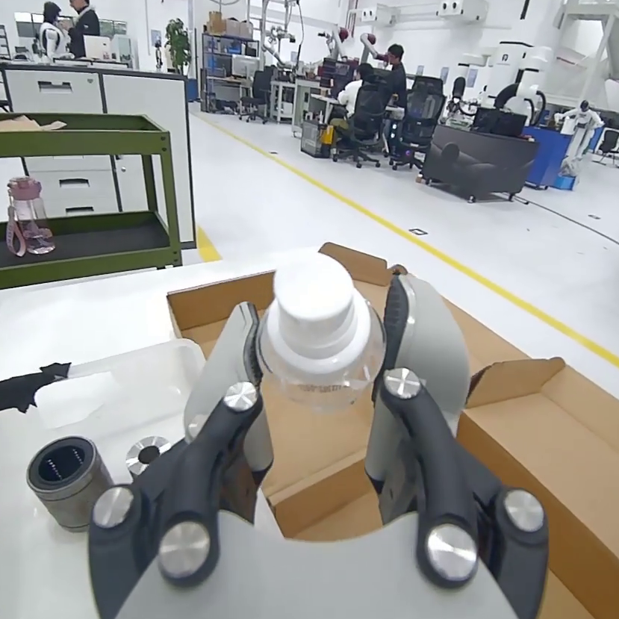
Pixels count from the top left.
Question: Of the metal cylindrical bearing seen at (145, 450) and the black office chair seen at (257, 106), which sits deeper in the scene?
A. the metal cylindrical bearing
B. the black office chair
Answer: B. the black office chair

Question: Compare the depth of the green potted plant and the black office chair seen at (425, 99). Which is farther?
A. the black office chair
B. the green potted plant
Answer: B. the green potted plant

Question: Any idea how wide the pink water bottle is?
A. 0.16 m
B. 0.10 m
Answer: B. 0.10 m

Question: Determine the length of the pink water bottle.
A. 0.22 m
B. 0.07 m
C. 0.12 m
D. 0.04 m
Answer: A. 0.22 m

